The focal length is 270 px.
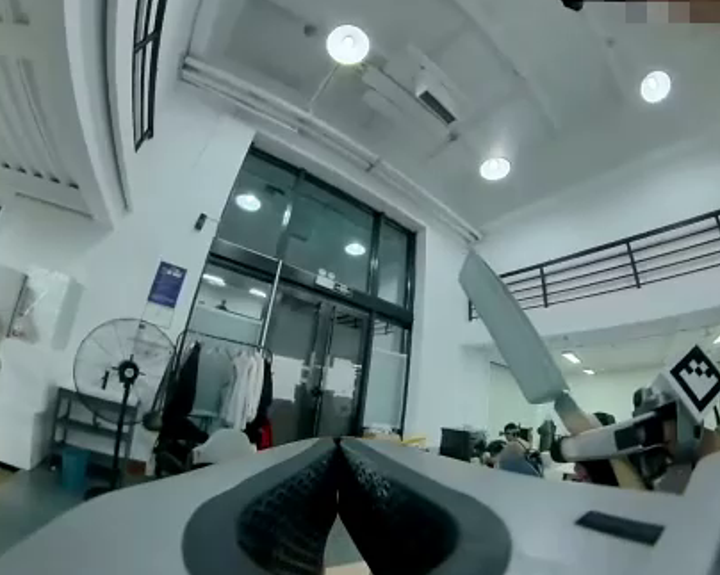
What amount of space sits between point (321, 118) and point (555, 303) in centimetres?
549.6

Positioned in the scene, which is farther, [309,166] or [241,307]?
[309,166]

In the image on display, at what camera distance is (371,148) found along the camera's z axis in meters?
5.243

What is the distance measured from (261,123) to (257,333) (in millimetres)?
3321

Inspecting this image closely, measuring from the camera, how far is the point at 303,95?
4.354 meters

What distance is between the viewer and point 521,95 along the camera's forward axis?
380.7cm

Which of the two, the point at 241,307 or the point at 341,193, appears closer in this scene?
the point at 241,307

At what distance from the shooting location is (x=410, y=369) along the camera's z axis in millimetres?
4922

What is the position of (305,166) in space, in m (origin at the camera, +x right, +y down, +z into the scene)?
(-0.920, -2.143, 4.484)

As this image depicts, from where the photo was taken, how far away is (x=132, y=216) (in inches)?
96.88

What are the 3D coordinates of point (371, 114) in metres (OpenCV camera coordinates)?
(0.257, -3.180, 4.558)

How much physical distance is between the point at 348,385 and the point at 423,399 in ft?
4.901

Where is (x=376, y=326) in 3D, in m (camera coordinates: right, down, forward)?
(0.313, 0.710, 4.853)

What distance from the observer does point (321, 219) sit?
4.667 meters

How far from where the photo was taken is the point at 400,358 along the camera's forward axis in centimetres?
501.5

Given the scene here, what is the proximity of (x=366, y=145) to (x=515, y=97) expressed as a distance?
2.891 metres

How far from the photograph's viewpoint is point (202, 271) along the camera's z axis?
9.382ft

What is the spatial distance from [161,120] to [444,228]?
591.6 cm

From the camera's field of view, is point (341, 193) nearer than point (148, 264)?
No

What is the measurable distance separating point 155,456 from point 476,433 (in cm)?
457.6

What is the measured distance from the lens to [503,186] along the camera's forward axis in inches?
220.52

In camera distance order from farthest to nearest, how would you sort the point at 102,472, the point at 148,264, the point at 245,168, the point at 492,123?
the point at 492,123
the point at 245,168
the point at 148,264
the point at 102,472

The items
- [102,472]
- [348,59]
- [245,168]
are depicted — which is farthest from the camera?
[245,168]
